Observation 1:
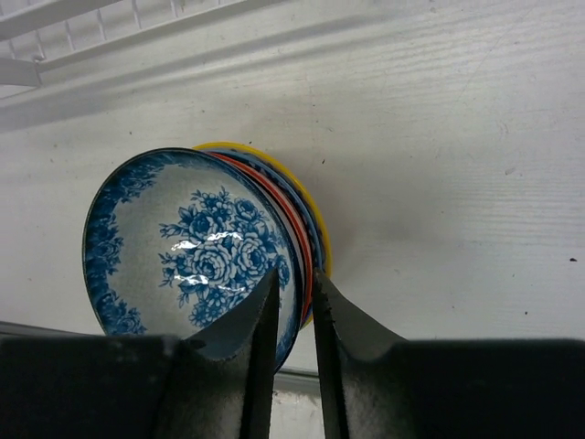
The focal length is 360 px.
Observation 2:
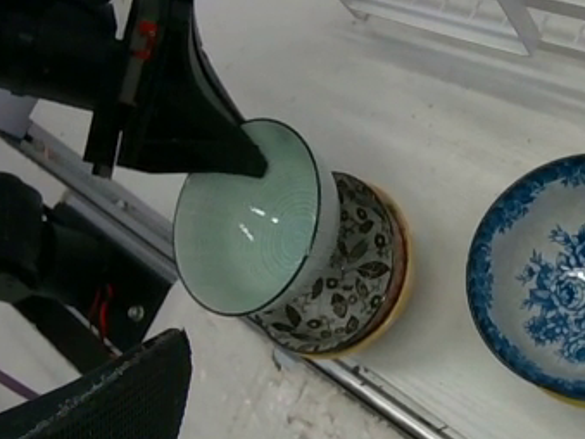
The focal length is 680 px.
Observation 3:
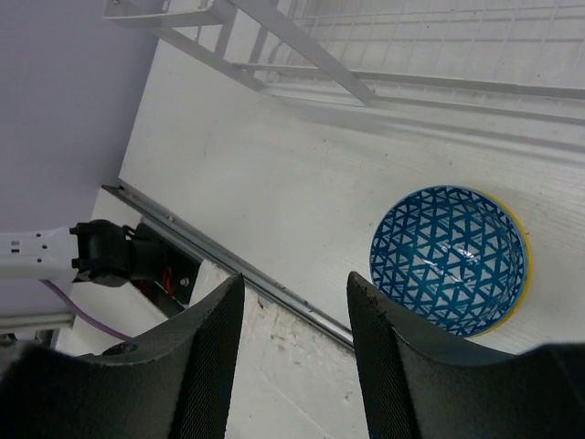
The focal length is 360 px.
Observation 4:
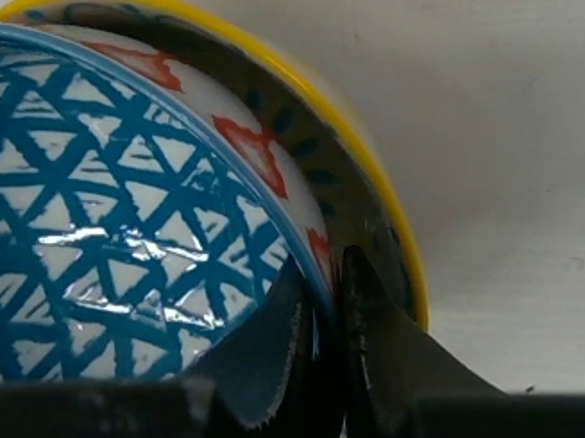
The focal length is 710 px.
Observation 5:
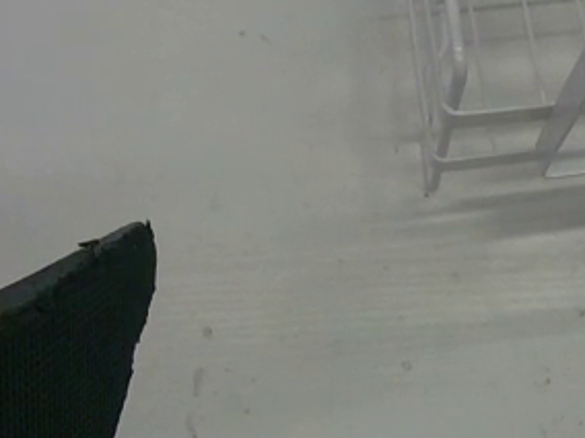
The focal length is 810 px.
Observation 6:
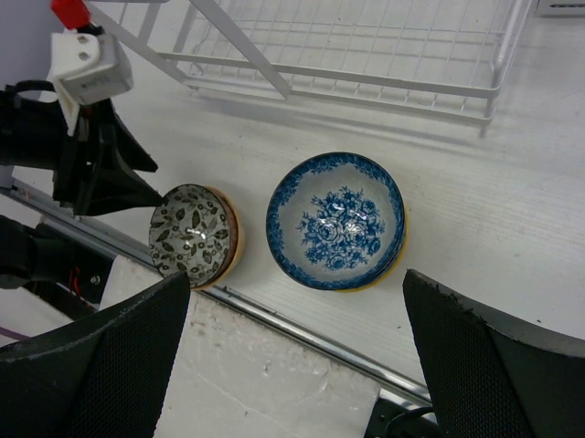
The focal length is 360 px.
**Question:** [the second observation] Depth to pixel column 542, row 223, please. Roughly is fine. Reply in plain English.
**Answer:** The photo places pixel column 542, row 223 at a depth of 33 centimetres.

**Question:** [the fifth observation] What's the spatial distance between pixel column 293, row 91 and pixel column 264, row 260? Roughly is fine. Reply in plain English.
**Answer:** The distance of pixel column 293, row 91 from pixel column 264, row 260 is about 9 centimetres.

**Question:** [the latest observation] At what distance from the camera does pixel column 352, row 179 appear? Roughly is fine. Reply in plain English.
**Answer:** The estimated depth of pixel column 352, row 179 from the camera is 32 centimetres.

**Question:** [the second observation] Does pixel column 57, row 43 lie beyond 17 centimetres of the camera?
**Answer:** yes

